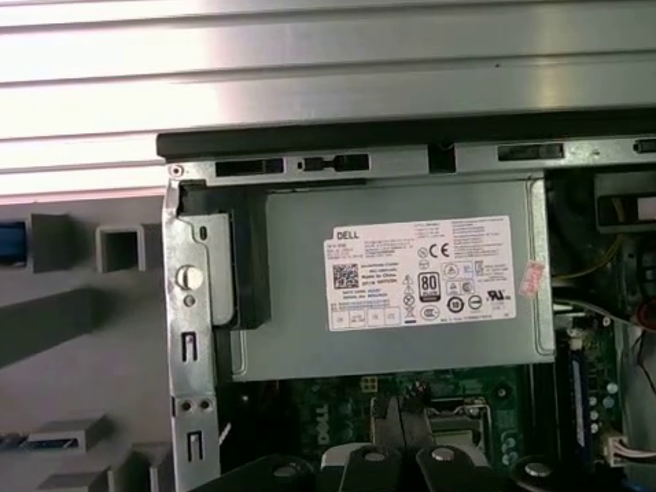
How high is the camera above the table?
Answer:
14.9 inches
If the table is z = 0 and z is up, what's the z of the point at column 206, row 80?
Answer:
0.0 inches
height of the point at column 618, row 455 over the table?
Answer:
1.4 inches
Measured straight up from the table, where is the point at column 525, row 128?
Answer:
6.5 inches
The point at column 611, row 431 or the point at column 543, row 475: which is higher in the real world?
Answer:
the point at column 543, row 475
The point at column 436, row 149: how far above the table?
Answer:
6.4 inches
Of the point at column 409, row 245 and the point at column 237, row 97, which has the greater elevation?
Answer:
the point at column 409, row 245
